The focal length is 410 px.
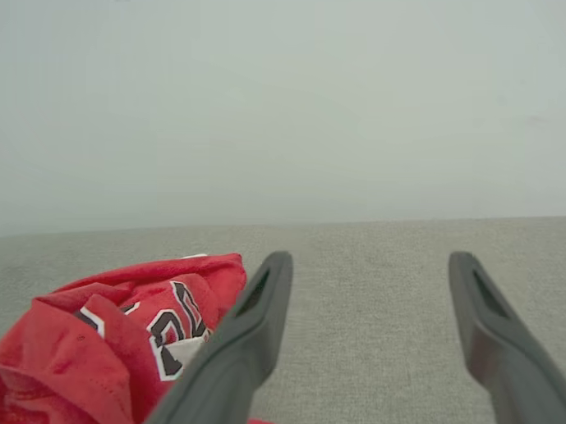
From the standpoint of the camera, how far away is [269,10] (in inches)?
20.84

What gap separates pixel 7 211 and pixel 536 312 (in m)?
0.80

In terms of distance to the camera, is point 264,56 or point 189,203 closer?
point 264,56

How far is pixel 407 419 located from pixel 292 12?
486 millimetres

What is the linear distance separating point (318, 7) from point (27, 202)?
55.5 centimetres

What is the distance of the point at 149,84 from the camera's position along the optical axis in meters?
0.60

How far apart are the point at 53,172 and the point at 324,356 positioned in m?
0.59

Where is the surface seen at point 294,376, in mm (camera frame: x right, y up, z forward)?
(7, -108, 260)

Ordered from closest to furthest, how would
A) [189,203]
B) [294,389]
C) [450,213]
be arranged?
[294,389] < [450,213] < [189,203]

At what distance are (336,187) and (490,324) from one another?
54.4 centimetres

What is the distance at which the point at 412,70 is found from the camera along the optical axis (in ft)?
1.71

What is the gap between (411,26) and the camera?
50.0 cm

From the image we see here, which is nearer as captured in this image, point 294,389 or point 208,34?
point 294,389

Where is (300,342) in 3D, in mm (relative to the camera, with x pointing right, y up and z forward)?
(12, -94, 285)

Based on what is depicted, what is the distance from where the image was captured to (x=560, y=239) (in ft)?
1.20

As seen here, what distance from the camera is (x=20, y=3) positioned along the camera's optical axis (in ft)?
1.94

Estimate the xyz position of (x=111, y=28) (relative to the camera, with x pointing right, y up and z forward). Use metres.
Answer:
(-0.218, 0.237, 0.581)

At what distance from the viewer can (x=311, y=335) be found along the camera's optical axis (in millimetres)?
289

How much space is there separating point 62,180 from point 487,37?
2.161ft

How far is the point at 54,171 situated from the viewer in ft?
2.27

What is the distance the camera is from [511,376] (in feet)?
0.21

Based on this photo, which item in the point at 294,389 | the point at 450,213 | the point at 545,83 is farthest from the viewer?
the point at 450,213

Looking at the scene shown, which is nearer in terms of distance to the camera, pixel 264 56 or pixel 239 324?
pixel 239 324
